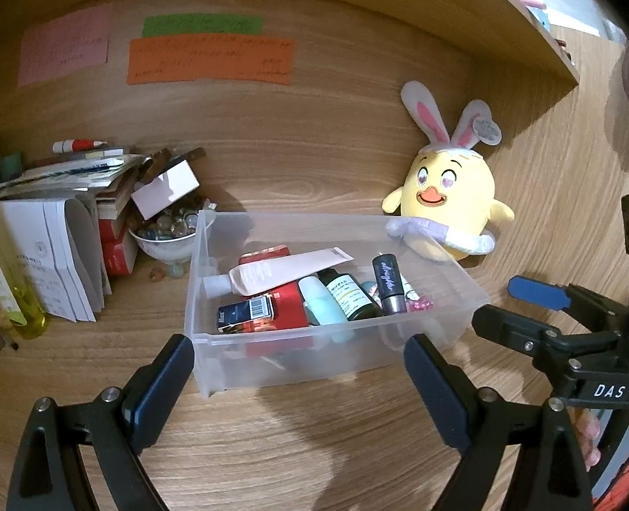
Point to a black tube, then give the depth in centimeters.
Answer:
(389, 281), 26.1 centimeters

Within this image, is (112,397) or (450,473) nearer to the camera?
(112,397)

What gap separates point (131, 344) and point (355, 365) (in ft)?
0.658

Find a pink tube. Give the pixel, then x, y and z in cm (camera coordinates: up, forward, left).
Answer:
[286,270], at (-1.4, 25.6, 2.6)

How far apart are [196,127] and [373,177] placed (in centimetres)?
28.0

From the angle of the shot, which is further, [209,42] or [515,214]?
[515,214]

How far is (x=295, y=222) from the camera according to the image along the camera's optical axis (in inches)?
11.60

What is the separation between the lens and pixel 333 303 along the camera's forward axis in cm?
23.7

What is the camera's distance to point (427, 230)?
334 mm

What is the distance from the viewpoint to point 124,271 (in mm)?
248

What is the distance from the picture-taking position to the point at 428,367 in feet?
0.291

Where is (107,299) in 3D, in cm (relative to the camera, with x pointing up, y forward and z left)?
(-4.7, 23.2, 22.3)

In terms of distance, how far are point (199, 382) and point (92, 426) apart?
12.9 centimetres

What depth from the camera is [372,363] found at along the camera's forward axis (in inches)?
8.72

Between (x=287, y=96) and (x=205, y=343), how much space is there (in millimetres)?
309

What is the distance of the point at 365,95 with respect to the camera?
0.343m

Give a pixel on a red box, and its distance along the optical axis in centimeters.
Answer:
[289, 308], 23.6 centimeters

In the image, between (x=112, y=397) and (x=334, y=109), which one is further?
(x=334, y=109)

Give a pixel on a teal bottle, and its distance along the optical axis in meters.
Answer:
(322, 303), 0.234 meters

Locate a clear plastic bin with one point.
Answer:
(210,361)

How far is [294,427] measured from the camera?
6.90 inches

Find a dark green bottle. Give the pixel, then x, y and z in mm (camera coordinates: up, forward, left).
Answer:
(349,297), at (-37, 243, -31)

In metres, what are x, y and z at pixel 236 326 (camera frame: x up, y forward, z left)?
(-0.059, 0.214, 0.064)
